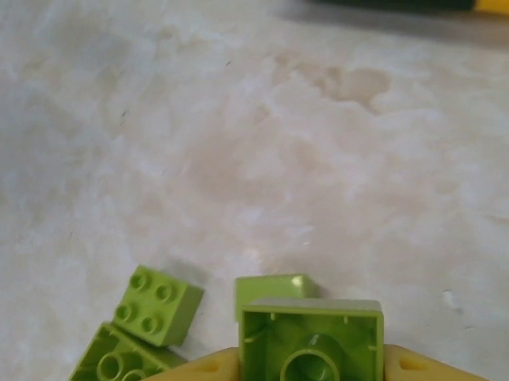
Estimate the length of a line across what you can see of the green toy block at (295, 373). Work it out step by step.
Physical span ≈ 3.2 cm
Edges: (240, 373), (382, 373)
Apparent span = 382 − 240 = 142 px
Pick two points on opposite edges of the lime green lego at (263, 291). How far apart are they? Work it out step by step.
Physical span ≈ 3.3 cm
Edges: (236, 300), (309, 278)
Apparent span = √((309 − 236)² + (300 − 278)²) = 76 px
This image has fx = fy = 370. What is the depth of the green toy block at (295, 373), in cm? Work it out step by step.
Distance from the camera = focal length × physical span / apparent span = 370 × 3.2 / 142 = 8.3 cm
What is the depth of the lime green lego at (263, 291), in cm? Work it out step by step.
Distance from the camera = focal length × physical span / apparent span = 370 × 3.3 / 76 = 16.1 cm
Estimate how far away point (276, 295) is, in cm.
15.8
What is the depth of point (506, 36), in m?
0.202
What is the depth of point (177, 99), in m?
0.244
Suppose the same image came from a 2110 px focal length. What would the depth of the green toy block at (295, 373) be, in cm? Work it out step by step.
Distance from the camera = focal length × physical span / apparent span = 2110 × 3.2 / 142 = 47.5 cm
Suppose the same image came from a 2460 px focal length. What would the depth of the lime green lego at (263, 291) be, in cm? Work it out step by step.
Distance from the camera = focal length × physical span / apparent span = 2460 × 3.3 / 76 = 106.8 cm
